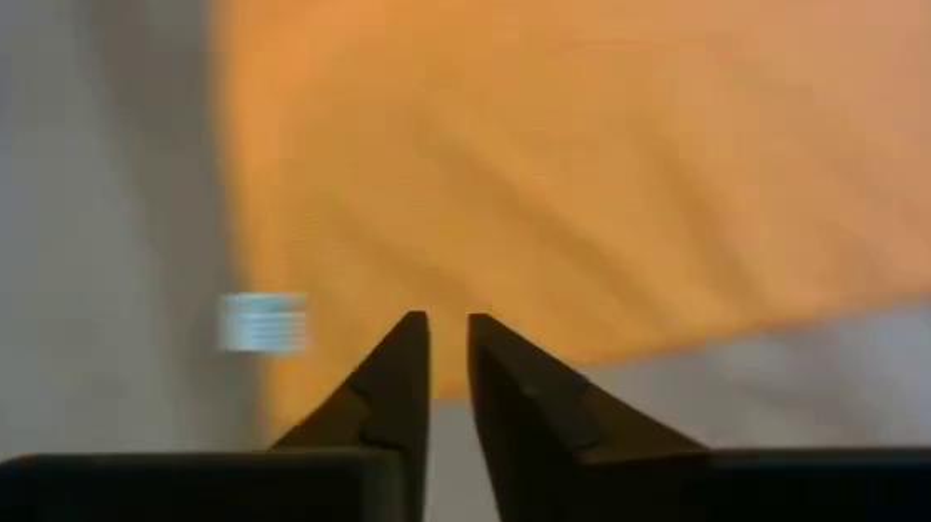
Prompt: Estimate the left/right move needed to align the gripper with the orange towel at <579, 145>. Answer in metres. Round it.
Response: Something like 0.06 metres right.

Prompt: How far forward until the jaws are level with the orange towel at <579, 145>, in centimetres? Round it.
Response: Roughly 14 centimetres.

